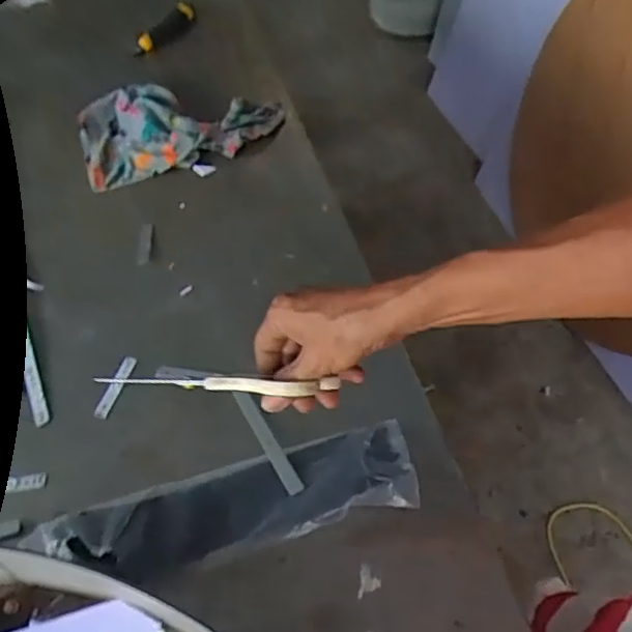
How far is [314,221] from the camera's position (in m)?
0.841

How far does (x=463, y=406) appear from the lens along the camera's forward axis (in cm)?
148.6

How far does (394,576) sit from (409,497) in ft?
0.219

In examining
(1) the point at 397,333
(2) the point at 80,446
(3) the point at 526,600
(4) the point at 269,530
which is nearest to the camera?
(1) the point at 397,333

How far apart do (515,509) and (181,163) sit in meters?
0.959

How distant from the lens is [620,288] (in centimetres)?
41.3

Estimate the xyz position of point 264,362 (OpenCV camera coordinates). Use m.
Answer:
(-0.041, 0.037, 0.518)

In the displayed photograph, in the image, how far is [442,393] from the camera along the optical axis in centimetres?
149.4

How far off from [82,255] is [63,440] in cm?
24.4

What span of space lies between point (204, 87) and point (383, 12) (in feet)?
5.458

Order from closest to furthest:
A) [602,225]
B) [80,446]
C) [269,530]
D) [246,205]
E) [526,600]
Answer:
[602,225] < [269,530] < [80,446] < [246,205] < [526,600]

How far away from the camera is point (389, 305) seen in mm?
444

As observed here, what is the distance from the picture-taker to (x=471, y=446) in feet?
4.817

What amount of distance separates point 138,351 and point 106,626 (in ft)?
1.063

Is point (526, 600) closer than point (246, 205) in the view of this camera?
No

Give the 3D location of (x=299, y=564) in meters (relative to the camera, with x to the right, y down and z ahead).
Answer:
(-0.014, 0.214, 0.561)

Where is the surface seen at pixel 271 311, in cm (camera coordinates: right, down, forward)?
(-3.3, -0.3, 48.4)

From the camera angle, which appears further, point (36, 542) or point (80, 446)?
point (80, 446)

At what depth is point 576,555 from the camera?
127.9 cm

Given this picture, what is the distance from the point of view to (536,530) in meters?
1.320

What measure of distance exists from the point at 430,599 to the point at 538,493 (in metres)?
0.908

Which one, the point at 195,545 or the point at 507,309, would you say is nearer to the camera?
the point at 507,309

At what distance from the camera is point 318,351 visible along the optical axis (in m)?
0.464
